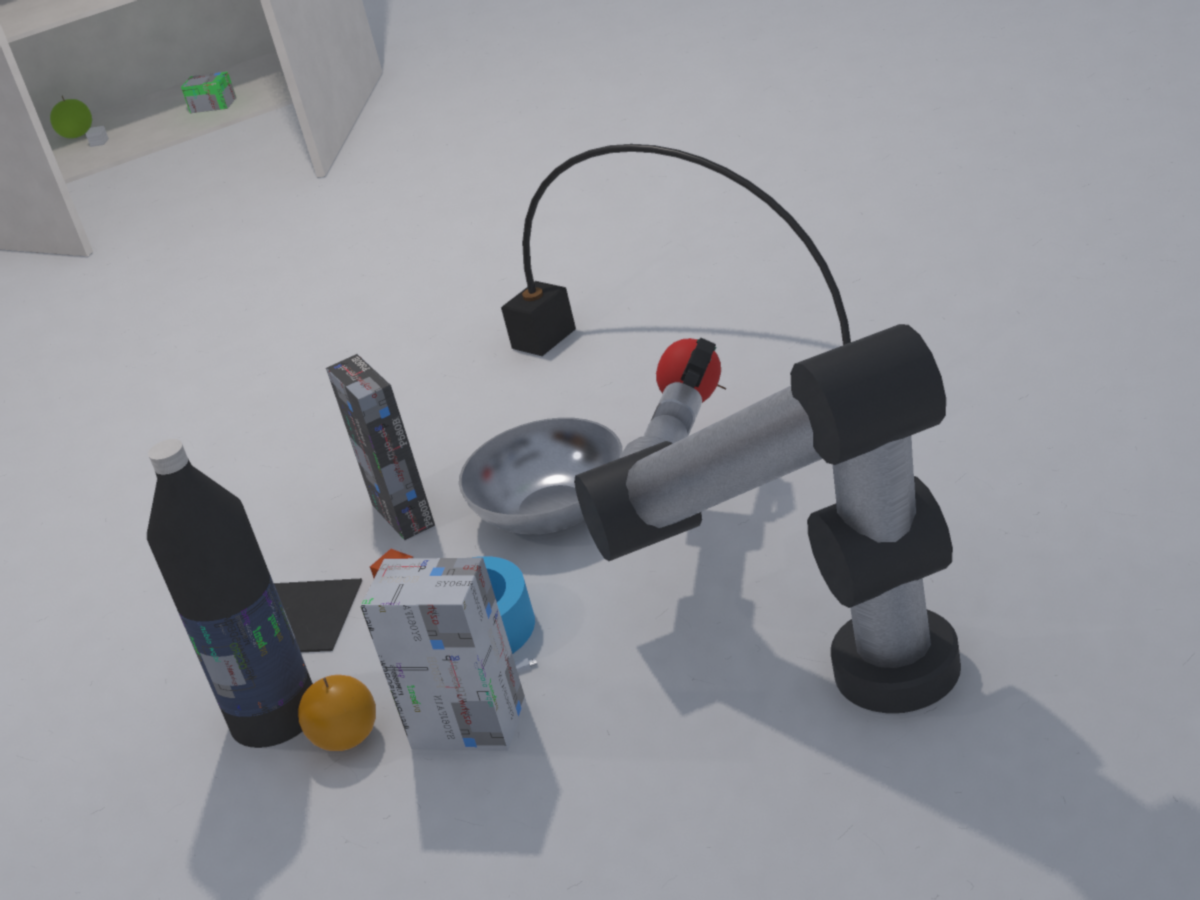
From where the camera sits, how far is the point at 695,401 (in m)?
1.721

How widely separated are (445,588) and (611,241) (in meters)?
0.948

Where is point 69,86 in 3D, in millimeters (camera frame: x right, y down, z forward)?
(-945, -648, 3098)

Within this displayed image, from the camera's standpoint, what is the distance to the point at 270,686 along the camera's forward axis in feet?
5.201

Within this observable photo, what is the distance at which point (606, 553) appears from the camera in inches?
62.22

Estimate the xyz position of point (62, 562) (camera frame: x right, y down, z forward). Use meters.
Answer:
(-0.602, 0.126, 1.949)

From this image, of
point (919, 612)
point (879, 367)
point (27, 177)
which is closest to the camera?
point (879, 367)

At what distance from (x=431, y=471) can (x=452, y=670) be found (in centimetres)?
48.1

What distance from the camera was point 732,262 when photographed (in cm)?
221.1

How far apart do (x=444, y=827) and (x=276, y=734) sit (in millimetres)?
217

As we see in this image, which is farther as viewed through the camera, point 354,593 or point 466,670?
point 354,593

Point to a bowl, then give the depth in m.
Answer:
(535, 473), 1.885 m

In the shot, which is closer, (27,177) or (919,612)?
(919,612)

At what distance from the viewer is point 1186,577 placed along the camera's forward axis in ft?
5.111

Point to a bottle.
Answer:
[226,600]

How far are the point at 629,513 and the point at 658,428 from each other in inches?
6.12

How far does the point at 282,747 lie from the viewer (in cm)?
161.4

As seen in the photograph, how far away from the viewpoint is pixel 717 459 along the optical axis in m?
1.451

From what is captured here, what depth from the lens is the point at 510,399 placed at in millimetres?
2044
